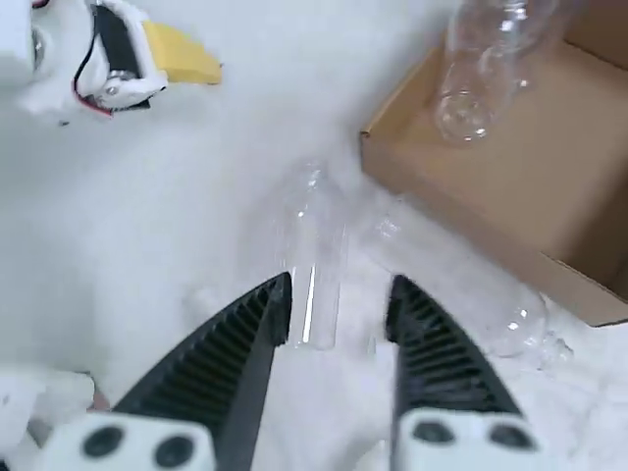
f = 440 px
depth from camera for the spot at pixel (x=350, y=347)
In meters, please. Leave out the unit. 0.248
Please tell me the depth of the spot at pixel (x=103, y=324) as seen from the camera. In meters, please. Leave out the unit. 0.265
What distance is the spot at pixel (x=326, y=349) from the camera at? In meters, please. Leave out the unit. 0.244
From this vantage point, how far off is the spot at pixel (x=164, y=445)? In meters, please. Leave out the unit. 0.071
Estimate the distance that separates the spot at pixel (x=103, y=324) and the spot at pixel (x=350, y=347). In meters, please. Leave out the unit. 0.148
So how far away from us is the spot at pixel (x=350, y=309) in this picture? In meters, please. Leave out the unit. 0.254
